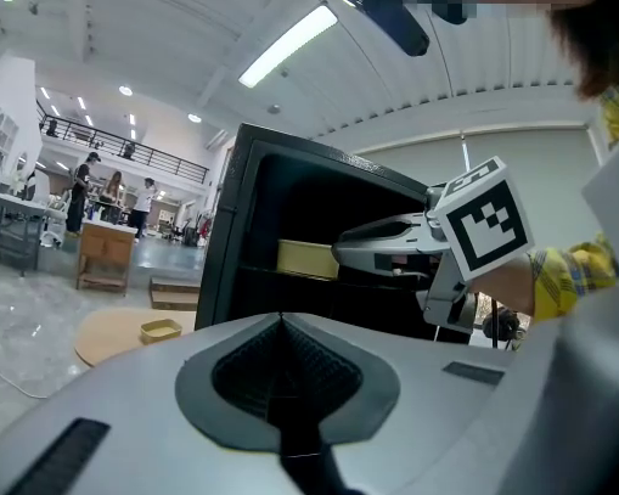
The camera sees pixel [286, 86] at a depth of 5.7 feet.
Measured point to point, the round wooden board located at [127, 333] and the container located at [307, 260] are 2.7 feet apart.
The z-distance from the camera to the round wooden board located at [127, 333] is 1.6 feet.
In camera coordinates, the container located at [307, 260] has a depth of 0.9 feet.
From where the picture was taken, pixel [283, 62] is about 4.5 feet away.
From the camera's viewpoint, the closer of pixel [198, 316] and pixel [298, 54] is pixel [198, 316].
